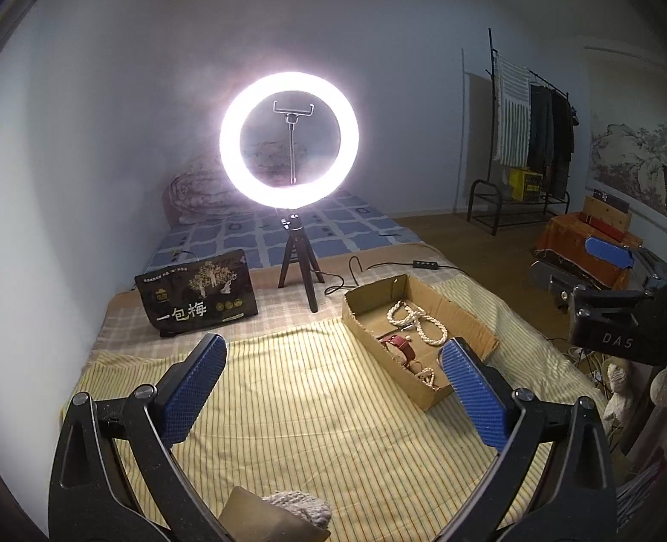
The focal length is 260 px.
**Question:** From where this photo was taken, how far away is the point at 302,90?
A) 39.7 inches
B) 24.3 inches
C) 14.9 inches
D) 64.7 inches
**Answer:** C)

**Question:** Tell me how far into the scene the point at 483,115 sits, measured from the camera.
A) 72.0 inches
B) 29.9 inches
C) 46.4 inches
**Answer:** A)

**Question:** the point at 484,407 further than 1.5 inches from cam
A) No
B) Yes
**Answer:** B)

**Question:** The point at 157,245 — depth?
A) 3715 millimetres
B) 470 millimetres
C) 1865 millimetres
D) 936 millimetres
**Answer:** D)

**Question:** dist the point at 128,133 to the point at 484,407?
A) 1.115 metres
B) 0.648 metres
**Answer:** A)

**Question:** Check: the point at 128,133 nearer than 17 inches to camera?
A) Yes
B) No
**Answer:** B)

